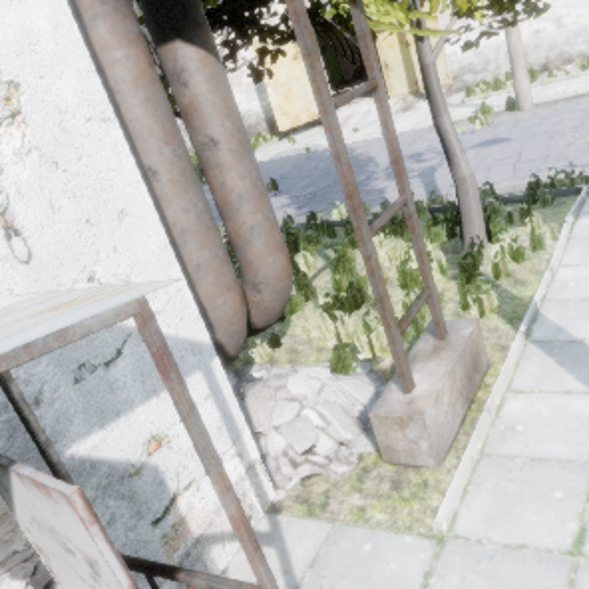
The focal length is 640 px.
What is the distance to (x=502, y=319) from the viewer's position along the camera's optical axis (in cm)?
784

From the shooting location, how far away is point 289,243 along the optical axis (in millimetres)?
12923

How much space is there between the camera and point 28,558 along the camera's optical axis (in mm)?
6427

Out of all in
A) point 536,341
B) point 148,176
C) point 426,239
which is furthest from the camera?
point 426,239

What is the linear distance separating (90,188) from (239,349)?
2.71 m

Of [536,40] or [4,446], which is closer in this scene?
[4,446]

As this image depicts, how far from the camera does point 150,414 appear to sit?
196 inches

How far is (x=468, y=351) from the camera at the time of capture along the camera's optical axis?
21.3 ft

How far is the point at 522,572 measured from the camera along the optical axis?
4446 millimetres

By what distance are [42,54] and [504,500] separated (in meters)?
4.80

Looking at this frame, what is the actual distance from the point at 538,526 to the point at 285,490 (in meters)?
2.43

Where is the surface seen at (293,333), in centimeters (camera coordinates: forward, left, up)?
(951, -2, -59)

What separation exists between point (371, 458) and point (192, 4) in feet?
15.5

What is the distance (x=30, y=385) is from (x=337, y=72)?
39.6m

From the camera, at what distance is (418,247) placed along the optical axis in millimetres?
6266

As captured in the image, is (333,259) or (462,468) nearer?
(462,468)

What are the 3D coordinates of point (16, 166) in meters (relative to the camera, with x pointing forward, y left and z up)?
(4.22, 1.75, 0.81)

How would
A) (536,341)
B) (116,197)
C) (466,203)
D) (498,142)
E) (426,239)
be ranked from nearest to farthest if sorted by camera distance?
(116,197)
(536,341)
(466,203)
(426,239)
(498,142)

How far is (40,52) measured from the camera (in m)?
4.41

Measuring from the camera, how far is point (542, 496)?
5019mm

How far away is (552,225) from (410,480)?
6.02 metres

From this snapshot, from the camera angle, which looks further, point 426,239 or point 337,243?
point 337,243

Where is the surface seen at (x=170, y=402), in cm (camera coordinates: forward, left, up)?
(514, 97, -87)
